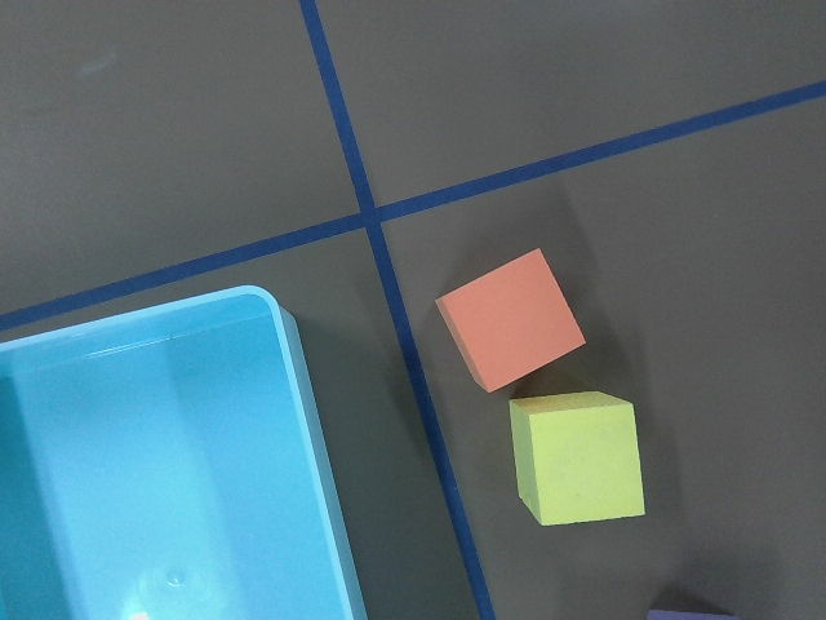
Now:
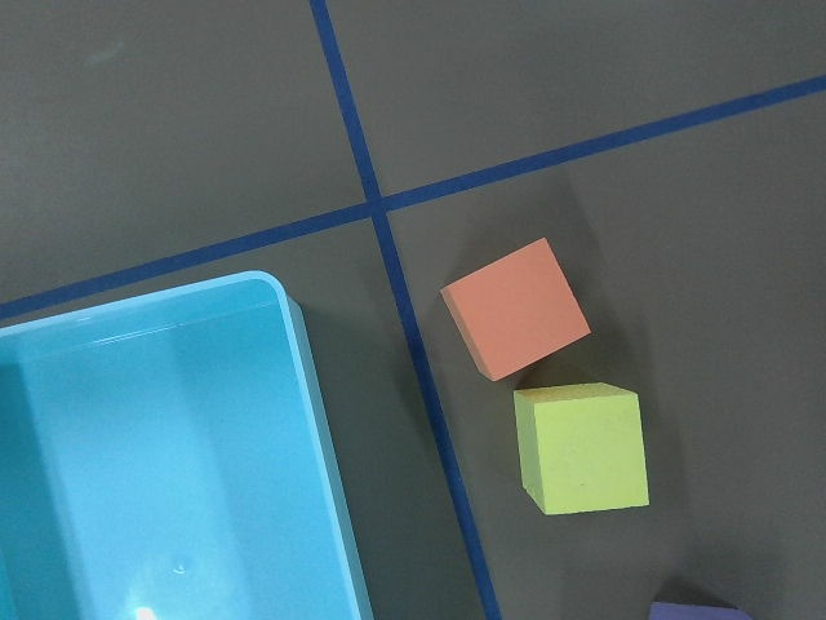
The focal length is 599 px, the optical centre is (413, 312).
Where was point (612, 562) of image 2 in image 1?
[608, 571]
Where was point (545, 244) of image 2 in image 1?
[539, 255]
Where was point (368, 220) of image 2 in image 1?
[362, 230]
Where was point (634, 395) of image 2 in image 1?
[630, 405]
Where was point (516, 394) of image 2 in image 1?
[512, 404]
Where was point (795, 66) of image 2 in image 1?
[788, 74]
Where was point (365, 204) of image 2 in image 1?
[359, 215]
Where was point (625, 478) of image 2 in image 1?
[621, 488]
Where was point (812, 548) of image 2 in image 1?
[808, 555]
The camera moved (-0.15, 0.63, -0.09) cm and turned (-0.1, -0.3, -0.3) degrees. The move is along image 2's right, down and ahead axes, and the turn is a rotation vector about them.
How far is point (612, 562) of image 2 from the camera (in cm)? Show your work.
Match in image 1: (608, 571)
Lens distortion: small
Corrected for the turn = (608, 571) rotated by (0.1, 0.3, 0.3) degrees = (610, 571)
Shift in y = 571 - 562 = 9 px, too small to triangulate
Depth ≈ 40.1 cm
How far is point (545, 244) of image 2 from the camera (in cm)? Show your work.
Match in image 1: (539, 255)
Lens distortion: small
Corrected for the turn = (539, 255) rotated by (0.1, 0.3, 0.3) degrees = (543, 255)
Shift in y = 255 - 244 = 11 px
Pixels from centre = 255 - 312 = -57 px
Depth = (focal length · move down - pixels from centre · move ahead) / shift = (599 · 0.63 - (-57) · (-0.09)) / 11 = (377.37 - 5.13) / 11 = 372.24 / 11 = 33.8 cm
